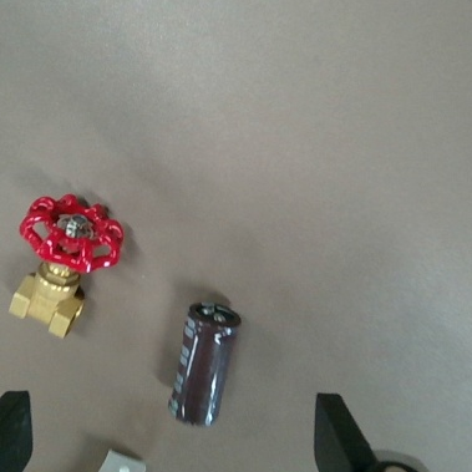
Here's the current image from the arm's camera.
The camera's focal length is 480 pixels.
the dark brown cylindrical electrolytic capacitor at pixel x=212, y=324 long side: 3 inches
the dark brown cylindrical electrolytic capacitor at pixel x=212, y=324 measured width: 1 inch
